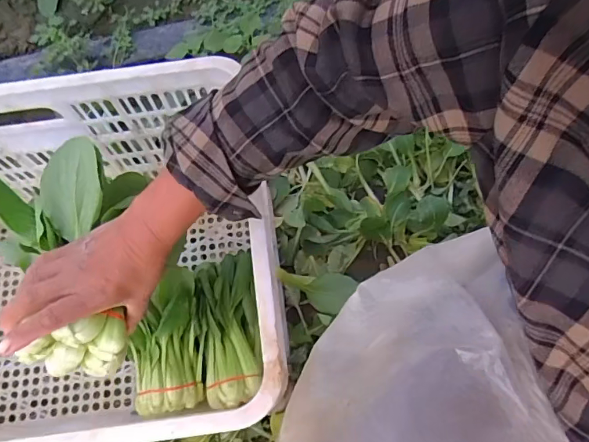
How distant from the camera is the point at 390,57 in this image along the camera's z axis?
280mm

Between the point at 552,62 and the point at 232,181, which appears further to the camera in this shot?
the point at 232,181

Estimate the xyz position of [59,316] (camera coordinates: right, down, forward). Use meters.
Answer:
(-0.197, 0.080, 0.378)

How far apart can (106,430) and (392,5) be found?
407 millimetres

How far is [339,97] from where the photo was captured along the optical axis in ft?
1.059

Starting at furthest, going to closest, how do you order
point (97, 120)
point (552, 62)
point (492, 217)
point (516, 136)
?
point (97, 120) → point (492, 217) → point (516, 136) → point (552, 62)

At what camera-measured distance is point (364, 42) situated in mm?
288

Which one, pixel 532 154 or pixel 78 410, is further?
pixel 78 410

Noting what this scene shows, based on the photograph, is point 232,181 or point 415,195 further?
point 415,195

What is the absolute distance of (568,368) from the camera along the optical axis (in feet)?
0.992

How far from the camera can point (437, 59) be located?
261 millimetres

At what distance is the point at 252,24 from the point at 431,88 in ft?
2.027

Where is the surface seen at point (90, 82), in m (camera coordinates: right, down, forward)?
(-0.246, -0.167, 0.543)

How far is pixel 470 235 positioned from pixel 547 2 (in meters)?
0.324

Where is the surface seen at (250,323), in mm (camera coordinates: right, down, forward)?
(-65, 151, 670)

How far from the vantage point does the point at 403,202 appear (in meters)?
0.788

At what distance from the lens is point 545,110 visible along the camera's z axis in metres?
0.221

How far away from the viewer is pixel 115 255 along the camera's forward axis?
0.394 metres

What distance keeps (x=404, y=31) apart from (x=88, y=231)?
336mm

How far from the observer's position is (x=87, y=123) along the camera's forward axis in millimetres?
609

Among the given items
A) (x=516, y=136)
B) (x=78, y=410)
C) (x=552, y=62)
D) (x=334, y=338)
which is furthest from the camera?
(x=78, y=410)

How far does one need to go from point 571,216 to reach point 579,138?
0.155 feet

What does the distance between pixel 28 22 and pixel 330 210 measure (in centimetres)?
79.9
